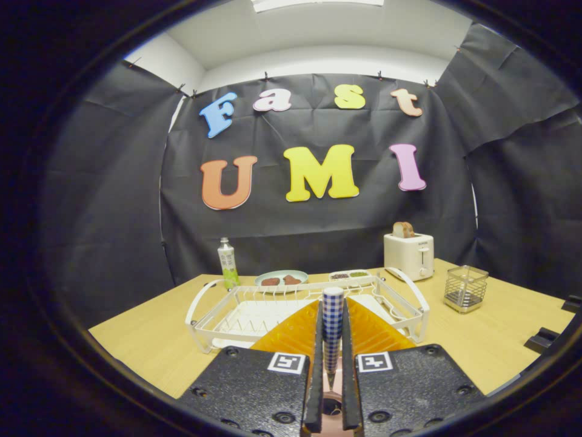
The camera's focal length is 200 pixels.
The checked spoon handle at (333,325) appears at a camera distance of 10.4 centimeters.
The picture puts point (357,182) at a depth of 87.8 centimeters.
As far as I can tell, point (410,129) is 85.6 centimeters from the camera.
A string stretched from the checked spoon handle at (333,325) to point (424,134) would measure 119.3 centimeters.
The estimated depth of point (396,295) from the camera is 33.1 centimeters.
Seen from the camera, point (412,133) lies at a depth of 84.9 centimeters.
Point (424,134) sits 81.8 centimeters from the camera.
The direct distance between point (357,182) and point (410,129) works out to 53.2 centimeters.
